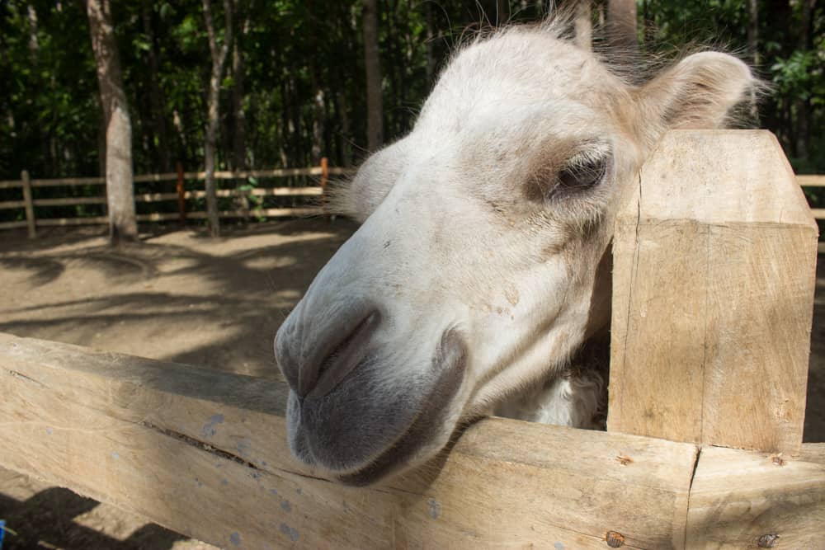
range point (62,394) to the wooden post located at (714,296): 69.8 cm
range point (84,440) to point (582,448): 56.6 cm
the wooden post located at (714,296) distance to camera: 70.3 cm
